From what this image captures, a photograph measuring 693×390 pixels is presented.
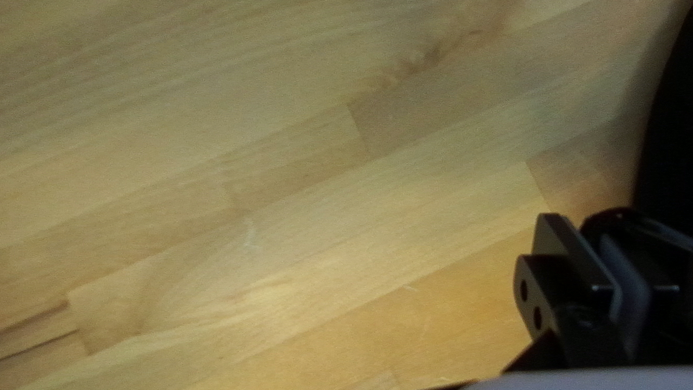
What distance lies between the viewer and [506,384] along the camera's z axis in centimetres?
7.9

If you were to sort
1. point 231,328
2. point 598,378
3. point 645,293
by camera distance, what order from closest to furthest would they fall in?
point 598,378 → point 645,293 → point 231,328

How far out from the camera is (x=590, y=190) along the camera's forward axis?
0.801 feet

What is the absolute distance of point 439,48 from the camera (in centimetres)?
25.4

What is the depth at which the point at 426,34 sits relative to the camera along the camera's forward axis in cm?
25.5

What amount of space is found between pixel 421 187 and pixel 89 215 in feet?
0.471

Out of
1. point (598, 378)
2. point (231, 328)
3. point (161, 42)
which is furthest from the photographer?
point (161, 42)

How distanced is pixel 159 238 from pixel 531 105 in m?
0.176

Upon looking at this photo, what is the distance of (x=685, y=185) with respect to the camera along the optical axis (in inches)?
9.14

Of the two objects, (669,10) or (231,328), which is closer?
(231,328)

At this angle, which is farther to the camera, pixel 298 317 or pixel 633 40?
pixel 633 40

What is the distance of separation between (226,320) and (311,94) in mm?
106

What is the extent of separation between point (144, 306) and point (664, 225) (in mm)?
211

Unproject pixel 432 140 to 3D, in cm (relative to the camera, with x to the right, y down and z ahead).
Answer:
(3.9, -2.5, 24.6)

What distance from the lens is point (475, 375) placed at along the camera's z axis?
0.228 meters

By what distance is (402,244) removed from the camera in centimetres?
23.7

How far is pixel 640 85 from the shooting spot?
25.4 centimetres

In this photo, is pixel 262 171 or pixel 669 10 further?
pixel 669 10

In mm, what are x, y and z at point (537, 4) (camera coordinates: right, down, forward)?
(90, -89, 260)

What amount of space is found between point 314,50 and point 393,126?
5.0cm

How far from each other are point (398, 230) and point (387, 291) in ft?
0.088

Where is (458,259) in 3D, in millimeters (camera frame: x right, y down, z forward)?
(49, 28, 237)

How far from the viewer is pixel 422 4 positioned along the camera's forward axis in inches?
10.14
